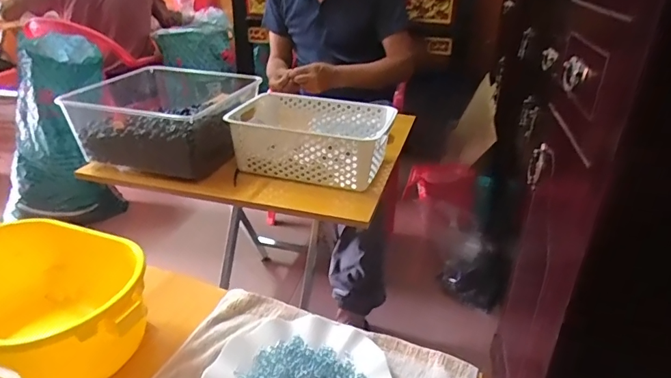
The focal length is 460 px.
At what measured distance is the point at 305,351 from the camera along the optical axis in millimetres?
481

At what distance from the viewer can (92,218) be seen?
5.729ft

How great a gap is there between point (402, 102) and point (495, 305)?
0.767 meters

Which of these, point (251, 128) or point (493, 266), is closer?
point (251, 128)

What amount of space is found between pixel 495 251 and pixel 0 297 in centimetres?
130.6

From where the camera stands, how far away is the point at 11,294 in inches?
21.18

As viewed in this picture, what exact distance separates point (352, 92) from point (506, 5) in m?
0.642

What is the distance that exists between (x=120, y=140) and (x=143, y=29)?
4.012ft

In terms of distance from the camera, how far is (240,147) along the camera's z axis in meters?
0.900

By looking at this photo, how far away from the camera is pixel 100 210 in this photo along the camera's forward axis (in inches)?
68.59

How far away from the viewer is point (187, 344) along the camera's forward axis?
1.717ft

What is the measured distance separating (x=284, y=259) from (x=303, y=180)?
646 millimetres

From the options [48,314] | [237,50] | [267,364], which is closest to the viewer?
[267,364]

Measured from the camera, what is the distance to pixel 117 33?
1835mm

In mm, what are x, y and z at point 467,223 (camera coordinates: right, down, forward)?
(401, 104, 1405)

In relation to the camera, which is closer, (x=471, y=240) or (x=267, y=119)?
(x=267, y=119)

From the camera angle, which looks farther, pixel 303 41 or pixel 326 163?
pixel 303 41

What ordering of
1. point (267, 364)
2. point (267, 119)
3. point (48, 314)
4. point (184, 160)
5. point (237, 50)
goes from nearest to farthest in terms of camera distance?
point (267, 364)
point (48, 314)
point (184, 160)
point (267, 119)
point (237, 50)

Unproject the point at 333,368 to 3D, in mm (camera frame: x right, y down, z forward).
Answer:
(-2, 179, 461)

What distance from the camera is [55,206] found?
5.202ft

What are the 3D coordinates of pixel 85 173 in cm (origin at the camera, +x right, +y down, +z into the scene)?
(-50.3, -3.2, 92.6)

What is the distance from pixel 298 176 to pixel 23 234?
17.97 inches

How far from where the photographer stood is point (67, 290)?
570mm
